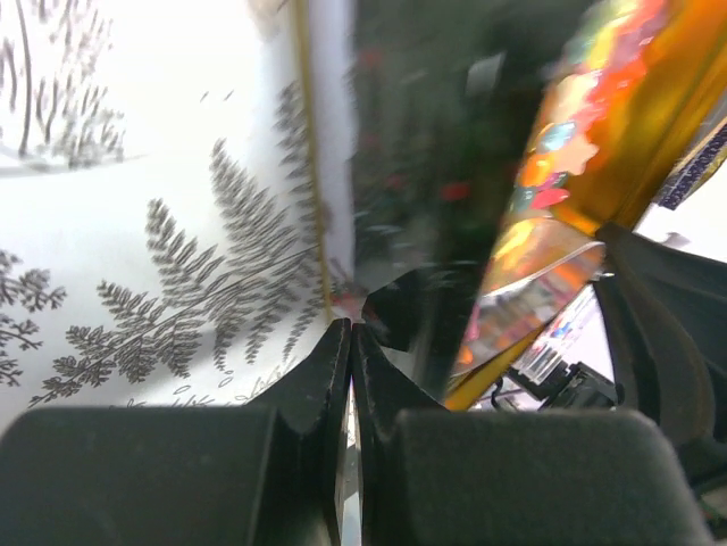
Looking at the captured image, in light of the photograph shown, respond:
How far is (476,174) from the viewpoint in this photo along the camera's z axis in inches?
3.56

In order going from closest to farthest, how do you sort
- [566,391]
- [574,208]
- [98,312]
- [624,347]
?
[98,312] → [624,347] → [574,208] → [566,391]

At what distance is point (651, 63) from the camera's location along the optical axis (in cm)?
19.6

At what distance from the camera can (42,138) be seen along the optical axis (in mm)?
69

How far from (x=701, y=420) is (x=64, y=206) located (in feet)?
0.573

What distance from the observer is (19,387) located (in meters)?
0.093

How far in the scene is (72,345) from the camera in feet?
0.316

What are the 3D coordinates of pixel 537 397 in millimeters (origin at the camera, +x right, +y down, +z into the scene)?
(226, 148, 547)

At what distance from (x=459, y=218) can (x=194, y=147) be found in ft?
0.190

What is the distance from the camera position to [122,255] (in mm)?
92

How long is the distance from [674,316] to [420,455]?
0.192m

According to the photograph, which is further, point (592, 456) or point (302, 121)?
point (302, 121)

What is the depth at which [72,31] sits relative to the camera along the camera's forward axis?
6.4 cm

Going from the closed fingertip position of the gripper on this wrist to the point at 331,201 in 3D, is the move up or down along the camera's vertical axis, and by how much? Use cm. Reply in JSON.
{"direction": "up", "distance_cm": 3.9}

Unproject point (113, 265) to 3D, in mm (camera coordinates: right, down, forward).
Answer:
(-50, -2, 92)

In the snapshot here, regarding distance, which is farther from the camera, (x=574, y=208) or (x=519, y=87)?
(x=574, y=208)

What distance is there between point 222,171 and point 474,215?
5.6 centimetres

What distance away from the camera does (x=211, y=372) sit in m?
0.139

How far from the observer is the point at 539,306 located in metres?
0.196

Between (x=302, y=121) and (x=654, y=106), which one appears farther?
(x=654, y=106)

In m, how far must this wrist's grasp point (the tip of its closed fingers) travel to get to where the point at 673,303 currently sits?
0.137

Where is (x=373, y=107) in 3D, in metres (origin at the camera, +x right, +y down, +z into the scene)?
(0.004, -0.038, 0.099)

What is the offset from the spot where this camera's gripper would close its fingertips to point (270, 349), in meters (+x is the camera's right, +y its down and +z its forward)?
(-0.028, 0.007, 0.006)

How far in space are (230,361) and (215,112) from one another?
82 mm

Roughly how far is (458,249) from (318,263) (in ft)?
0.178

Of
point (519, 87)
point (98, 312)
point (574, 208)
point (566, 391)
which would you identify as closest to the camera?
point (519, 87)

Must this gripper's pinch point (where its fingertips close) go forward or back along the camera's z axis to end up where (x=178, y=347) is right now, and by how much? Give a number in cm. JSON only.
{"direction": "back", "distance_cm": 2.8}
